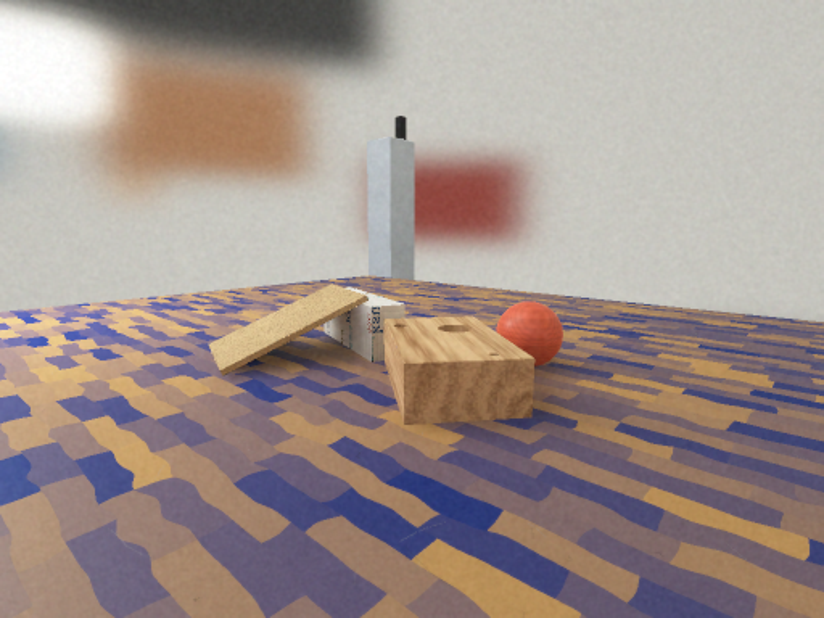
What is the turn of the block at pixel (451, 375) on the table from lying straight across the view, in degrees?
82 deg
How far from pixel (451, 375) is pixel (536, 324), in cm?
12 cm
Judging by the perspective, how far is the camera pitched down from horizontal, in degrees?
10 deg
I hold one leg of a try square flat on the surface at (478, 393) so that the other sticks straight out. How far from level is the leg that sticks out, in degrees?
0 deg
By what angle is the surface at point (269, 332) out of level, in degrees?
22 deg
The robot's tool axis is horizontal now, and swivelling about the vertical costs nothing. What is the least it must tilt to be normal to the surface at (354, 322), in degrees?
0 deg
